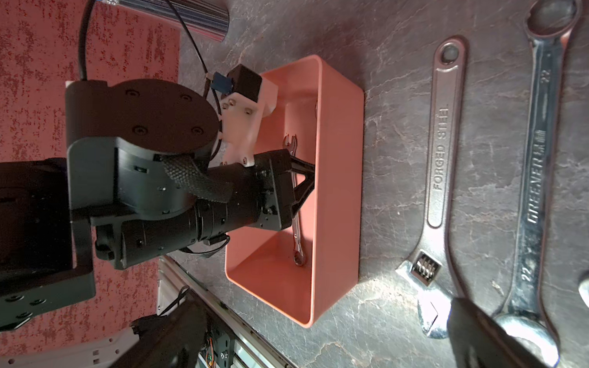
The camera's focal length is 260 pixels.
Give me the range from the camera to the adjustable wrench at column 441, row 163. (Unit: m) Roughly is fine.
Around 0.23m
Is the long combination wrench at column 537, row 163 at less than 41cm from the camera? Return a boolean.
True
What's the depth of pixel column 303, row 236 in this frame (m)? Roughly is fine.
Around 0.37m
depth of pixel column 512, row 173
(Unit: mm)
Around 193mm
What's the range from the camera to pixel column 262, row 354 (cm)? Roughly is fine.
Around 45cm
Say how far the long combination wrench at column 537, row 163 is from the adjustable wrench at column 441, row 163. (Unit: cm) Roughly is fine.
Around 7cm
